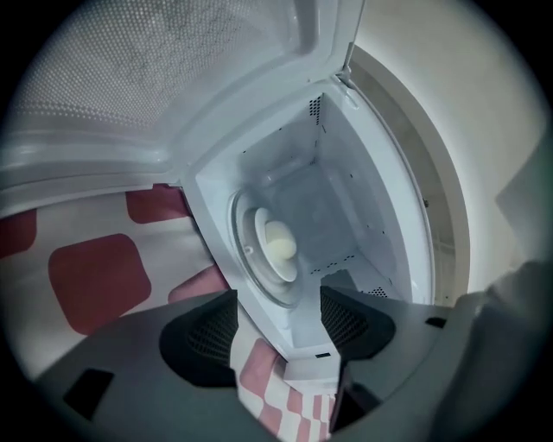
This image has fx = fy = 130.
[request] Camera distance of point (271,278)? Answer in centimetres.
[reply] About 19.7 cm.
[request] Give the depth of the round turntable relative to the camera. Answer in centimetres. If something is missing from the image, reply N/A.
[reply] About 15.9 cm.
